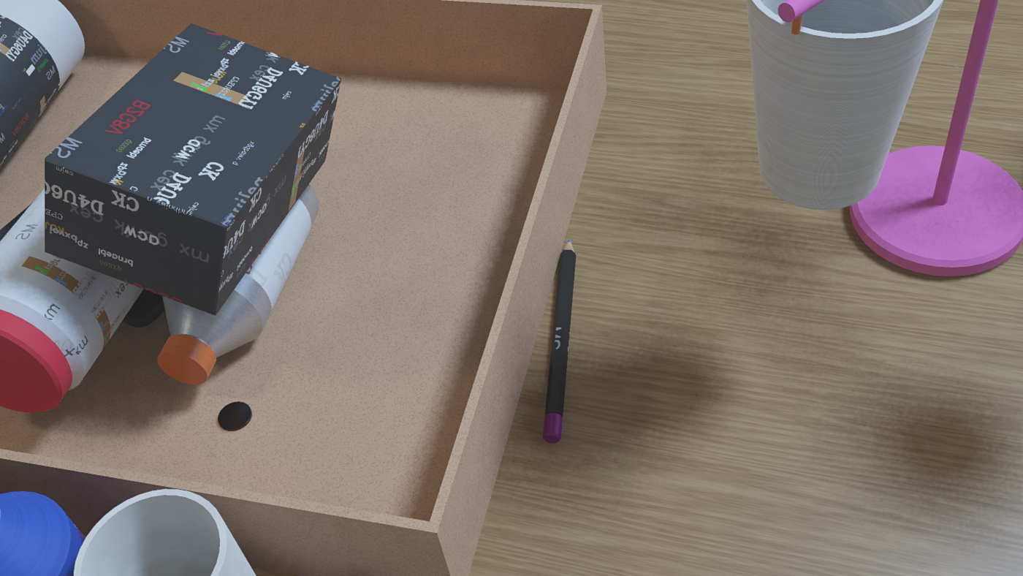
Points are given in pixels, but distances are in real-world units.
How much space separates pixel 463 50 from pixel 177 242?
0.312 metres

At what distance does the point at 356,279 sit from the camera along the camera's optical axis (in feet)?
2.397

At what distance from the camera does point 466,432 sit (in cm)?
56.0

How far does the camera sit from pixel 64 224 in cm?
59.4

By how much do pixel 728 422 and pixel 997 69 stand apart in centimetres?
35.3

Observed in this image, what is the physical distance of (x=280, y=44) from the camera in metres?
0.862

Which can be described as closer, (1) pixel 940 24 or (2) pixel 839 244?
(2) pixel 839 244

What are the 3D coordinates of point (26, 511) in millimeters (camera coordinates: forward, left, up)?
(512, 215, -99)

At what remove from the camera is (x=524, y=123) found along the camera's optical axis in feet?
2.661

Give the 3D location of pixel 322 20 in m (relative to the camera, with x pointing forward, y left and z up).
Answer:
(0.834, 0.137, 0.193)

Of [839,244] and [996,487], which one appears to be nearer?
[996,487]

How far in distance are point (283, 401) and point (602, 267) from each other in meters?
0.211

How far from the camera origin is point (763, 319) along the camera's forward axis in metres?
0.680

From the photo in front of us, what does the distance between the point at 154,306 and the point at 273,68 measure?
0.169m

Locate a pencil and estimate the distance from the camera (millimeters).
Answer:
[560, 346], 670 millimeters

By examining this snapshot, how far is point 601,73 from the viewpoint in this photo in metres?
0.800

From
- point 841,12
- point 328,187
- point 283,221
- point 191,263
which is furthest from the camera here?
point 328,187

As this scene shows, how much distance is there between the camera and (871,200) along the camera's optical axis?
0.713 metres
